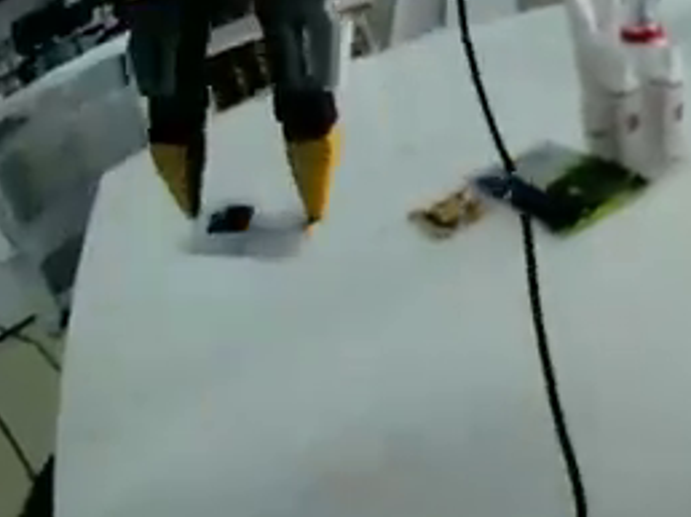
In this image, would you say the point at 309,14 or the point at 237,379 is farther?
the point at 237,379

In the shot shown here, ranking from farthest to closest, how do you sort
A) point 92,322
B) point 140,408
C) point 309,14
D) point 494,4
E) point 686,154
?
point 494,4 → point 92,322 → point 686,154 → point 140,408 → point 309,14

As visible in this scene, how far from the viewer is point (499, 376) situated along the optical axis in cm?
32.9

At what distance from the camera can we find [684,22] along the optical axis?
910 millimetres

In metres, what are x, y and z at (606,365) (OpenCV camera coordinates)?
(0.152, 0.063, 0.305)

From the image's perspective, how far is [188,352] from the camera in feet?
1.510

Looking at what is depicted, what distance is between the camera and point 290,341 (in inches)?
16.76

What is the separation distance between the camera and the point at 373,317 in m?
0.417

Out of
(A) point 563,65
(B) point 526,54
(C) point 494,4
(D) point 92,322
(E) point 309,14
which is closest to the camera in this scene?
(E) point 309,14

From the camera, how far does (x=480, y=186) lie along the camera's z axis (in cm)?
52.9

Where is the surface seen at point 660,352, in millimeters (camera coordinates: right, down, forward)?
(185, 56, 297)

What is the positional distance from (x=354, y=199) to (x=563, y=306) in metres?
0.281

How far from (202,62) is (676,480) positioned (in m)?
0.301

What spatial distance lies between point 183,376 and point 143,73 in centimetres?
26.2

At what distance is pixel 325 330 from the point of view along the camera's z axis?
16.63 inches

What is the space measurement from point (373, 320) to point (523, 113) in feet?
1.262

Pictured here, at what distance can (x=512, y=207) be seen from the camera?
0.484 m

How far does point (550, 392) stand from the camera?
306 millimetres

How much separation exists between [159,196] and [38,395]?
1539 mm

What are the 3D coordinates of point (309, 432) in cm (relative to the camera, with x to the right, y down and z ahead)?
(-2.6, 10.6, 34.4)

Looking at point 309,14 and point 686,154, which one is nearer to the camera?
point 309,14

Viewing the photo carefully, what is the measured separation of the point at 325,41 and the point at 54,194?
3.607ft

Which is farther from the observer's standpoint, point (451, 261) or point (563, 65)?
point (563, 65)
